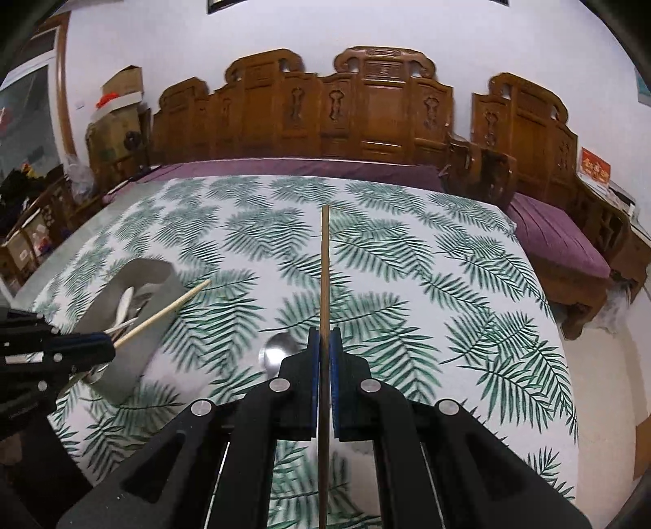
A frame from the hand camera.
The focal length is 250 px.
Of point x=453, y=172 and point x=505, y=303, which one is farther from the camera? Answer: Point x=453, y=172
Can you see whether point x=390, y=226 or point x=400, y=368 is farther from the camera? Answer: Point x=390, y=226
Is it point x=158, y=327 or point x=311, y=431 that's farther from the camera? Answer: Point x=158, y=327
Is point x=211, y=357 less than 20 in out from the lens? Write 1 for yes and 0 for no. Answer: 1
Could you work out the distance between point x=400, y=368 and point x=211, y=357? Answer: 8 in
